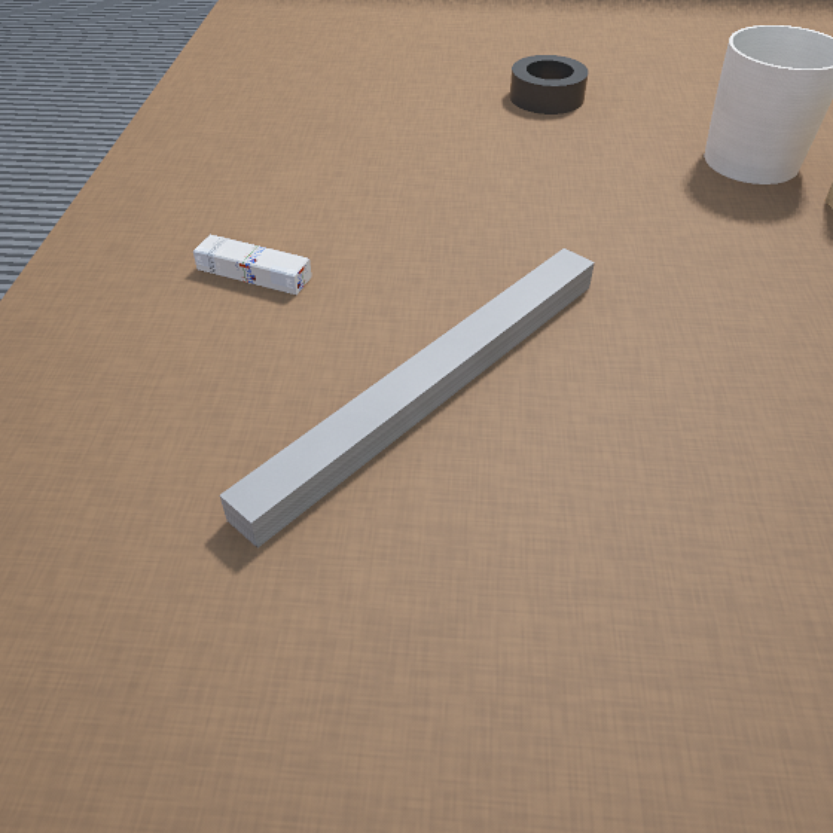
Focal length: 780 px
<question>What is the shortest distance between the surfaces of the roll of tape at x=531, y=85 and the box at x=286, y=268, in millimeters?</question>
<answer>227</answer>
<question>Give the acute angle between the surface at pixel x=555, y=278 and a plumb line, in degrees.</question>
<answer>89</answer>
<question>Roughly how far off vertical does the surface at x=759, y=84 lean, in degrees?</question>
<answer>2</answer>
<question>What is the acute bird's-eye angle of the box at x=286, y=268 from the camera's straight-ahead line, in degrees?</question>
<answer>68</answer>
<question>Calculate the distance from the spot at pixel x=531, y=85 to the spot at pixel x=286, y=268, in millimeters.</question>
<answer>241</answer>
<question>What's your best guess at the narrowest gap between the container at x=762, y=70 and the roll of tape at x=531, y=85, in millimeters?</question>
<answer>90</answer>
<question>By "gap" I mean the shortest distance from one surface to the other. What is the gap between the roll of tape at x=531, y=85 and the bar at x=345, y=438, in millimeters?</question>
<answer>180</answer>
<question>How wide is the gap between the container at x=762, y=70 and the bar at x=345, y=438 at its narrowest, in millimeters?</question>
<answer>145</answer>
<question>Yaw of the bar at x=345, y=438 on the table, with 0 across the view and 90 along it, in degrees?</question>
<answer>47</answer>
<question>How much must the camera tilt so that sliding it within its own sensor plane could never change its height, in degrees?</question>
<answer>44</answer>
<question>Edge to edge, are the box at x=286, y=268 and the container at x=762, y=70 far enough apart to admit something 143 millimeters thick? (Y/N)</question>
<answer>Y</answer>
